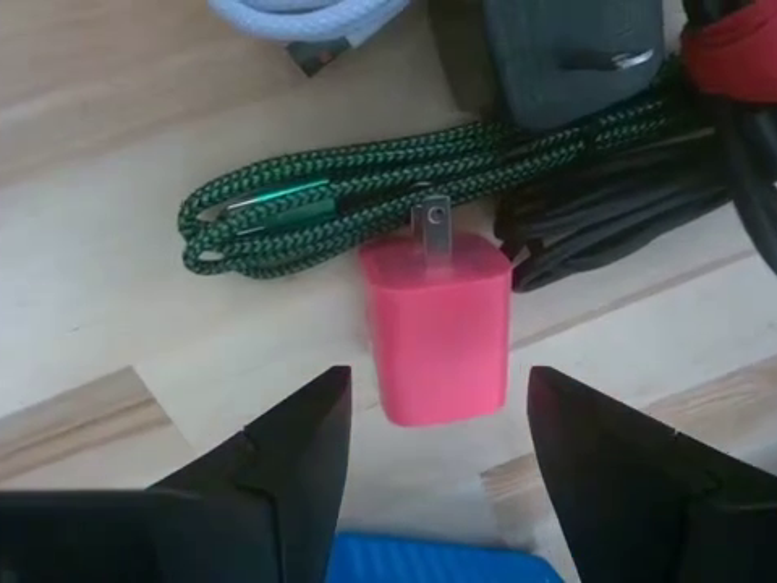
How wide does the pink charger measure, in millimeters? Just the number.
31
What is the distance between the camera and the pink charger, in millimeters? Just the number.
118
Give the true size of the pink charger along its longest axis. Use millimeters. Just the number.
54
